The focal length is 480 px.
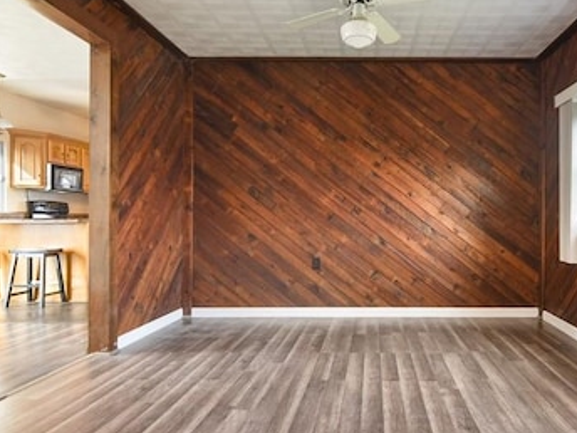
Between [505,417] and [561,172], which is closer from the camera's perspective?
[505,417]

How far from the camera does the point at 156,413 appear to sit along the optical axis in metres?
2.63

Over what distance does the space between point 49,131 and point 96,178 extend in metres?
4.70

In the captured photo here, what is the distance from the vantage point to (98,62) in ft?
13.3

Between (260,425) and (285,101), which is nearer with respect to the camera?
(260,425)

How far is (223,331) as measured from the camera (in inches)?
181

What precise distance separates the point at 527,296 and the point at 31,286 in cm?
566

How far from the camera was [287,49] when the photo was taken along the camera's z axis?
16.0 ft

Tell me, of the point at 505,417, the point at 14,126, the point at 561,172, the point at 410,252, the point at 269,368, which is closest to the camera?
the point at 505,417

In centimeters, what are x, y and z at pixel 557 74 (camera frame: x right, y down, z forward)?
(255, -134, 425)

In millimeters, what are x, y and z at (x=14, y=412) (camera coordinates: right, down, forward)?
(-1395, 1030, 2763)

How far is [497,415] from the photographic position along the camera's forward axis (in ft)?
7.57

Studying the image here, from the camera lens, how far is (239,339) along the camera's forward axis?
13.9 ft

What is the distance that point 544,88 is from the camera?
4.56 meters

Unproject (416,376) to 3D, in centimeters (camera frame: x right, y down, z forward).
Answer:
(85, 105, 300)

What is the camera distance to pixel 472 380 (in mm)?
2880

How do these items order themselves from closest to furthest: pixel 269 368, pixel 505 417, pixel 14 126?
pixel 505 417 → pixel 269 368 → pixel 14 126

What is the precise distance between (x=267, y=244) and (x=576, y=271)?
3027 millimetres

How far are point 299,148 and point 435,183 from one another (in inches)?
58.0

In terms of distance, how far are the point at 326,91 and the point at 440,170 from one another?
1.45m

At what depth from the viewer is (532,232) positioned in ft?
15.3

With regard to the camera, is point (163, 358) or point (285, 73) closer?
point (163, 358)

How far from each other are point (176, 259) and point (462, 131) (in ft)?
10.6
